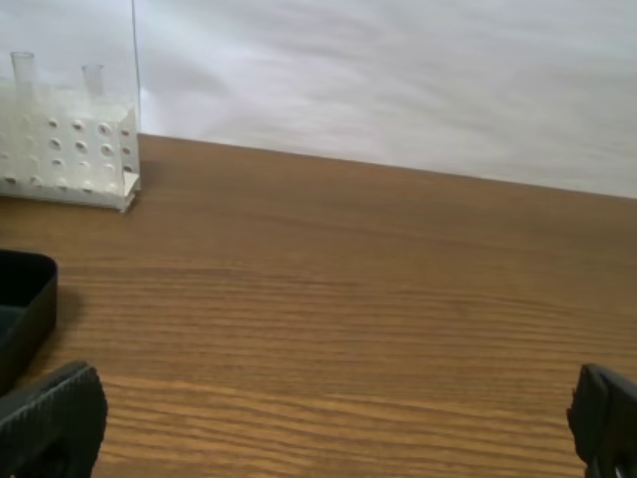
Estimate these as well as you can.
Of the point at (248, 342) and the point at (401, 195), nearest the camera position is the point at (248, 342).
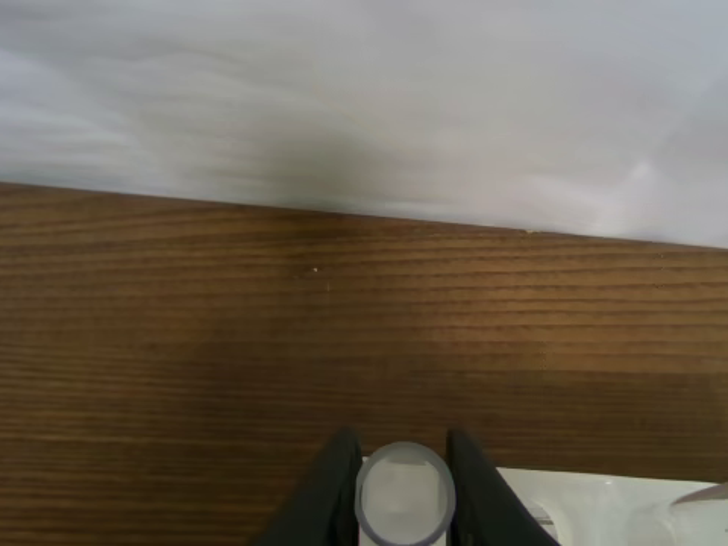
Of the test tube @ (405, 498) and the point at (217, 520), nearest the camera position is the test tube @ (405, 498).
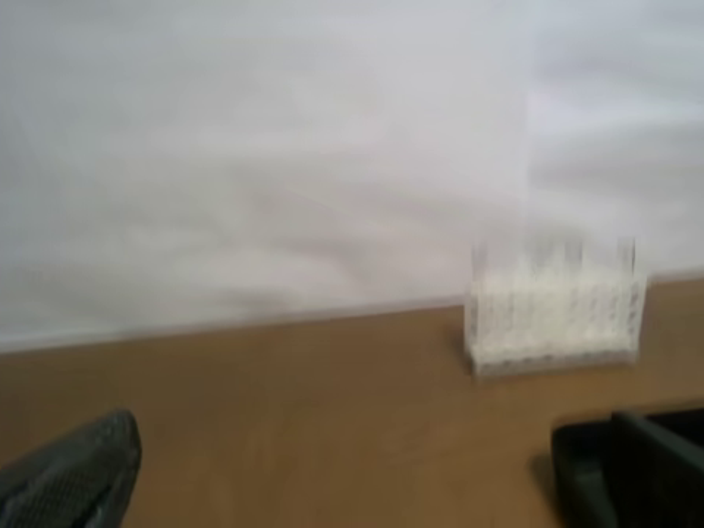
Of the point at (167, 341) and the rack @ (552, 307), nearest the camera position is the rack @ (552, 307).
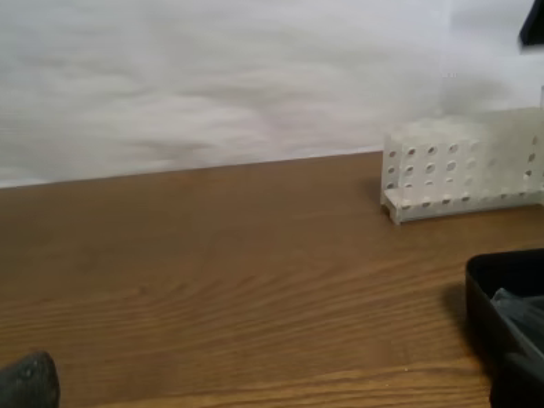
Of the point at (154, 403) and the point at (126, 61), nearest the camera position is the point at (154, 403).
